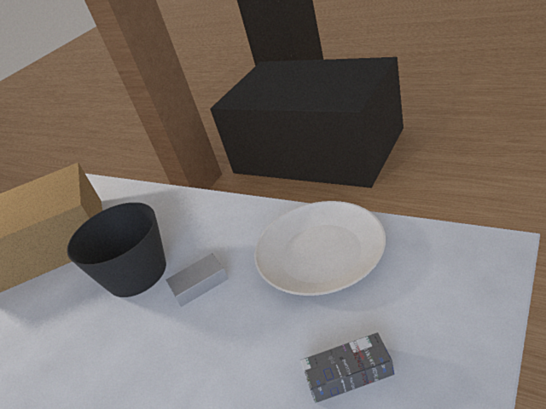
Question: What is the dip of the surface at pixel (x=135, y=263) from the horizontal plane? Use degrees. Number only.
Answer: 79

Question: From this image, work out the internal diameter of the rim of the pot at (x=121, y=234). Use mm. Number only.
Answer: 114

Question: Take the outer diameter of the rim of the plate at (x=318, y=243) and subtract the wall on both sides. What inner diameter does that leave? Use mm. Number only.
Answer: 158

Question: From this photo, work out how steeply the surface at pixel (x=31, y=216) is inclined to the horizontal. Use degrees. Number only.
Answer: 0

